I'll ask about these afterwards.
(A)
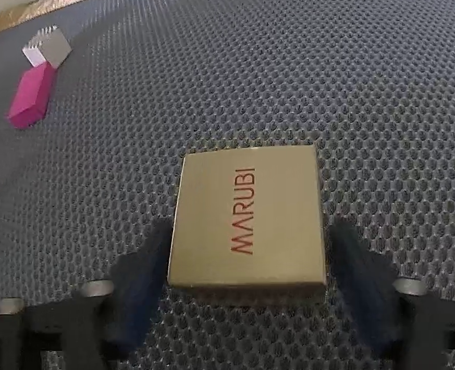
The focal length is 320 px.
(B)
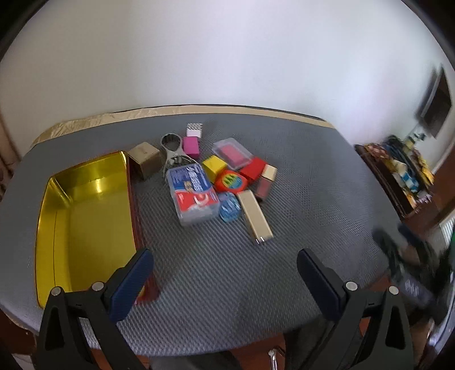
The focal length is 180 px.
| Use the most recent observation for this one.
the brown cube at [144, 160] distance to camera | 251 mm |
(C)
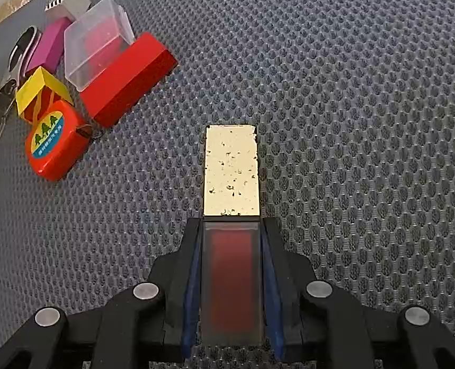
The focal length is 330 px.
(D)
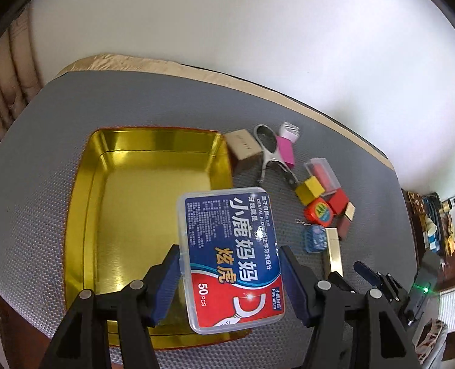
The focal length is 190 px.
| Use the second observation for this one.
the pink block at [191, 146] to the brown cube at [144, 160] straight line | 101 mm |
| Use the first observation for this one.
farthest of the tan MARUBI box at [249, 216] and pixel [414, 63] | pixel [414, 63] |
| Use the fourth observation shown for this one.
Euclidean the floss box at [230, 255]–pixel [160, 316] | 52 mm |
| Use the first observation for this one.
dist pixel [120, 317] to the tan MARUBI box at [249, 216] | 52 mm |
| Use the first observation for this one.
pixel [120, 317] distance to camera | 75 mm |
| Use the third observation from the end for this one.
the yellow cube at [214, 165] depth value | 269 mm |
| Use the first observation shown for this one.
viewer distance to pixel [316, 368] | 102 mm |
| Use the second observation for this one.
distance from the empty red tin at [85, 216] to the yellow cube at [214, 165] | 228 mm |
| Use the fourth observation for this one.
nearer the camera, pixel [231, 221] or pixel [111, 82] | pixel [231, 221] |
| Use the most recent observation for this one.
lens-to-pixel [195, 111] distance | 319 mm |
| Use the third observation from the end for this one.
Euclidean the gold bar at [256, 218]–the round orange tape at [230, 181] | 70 mm |
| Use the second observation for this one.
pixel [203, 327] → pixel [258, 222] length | 156 mm |
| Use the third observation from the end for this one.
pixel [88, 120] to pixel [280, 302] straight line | 654 mm |
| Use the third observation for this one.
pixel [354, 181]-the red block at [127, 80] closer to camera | pixel [354, 181] |
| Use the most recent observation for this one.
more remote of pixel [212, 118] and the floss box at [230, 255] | pixel [212, 118] |
